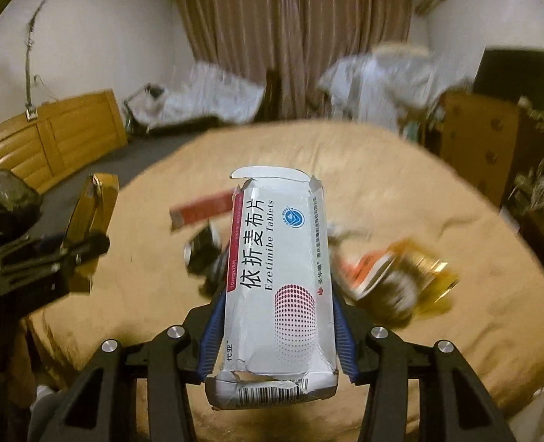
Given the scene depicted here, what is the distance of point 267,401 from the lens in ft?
0.242

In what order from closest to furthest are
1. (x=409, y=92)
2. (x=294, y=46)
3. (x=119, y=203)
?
(x=119, y=203) < (x=409, y=92) < (x=294, y=46)

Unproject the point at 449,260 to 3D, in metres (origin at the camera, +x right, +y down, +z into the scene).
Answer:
(0.240, 0.053, 0.245)

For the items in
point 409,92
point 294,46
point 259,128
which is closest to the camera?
point 259,128

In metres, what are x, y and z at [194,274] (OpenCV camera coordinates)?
(-0.098, 0.067, 0.279)

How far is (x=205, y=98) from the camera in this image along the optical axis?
6.276ft

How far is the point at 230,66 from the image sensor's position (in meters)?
2.185

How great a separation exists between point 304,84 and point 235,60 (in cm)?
82.6

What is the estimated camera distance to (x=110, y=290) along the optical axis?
0.262 meters

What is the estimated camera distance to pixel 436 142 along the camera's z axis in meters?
1.457

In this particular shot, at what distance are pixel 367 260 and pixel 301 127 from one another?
1101 mm

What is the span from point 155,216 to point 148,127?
59.85 inches

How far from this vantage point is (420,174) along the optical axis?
51.1cm

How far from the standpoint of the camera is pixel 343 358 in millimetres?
81

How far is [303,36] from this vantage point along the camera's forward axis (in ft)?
6.191

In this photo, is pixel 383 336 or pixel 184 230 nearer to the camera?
pixel 383 336

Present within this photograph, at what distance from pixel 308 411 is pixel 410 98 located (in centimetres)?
207.0

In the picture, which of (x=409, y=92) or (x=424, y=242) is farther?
(x=409, y=92)

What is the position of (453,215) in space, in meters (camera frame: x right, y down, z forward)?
(0.333, -0.011, 0.334)

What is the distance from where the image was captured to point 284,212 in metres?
0.125

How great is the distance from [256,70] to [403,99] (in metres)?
1.580

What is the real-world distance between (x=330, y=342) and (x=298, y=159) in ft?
2.068

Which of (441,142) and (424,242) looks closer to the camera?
(424,242)
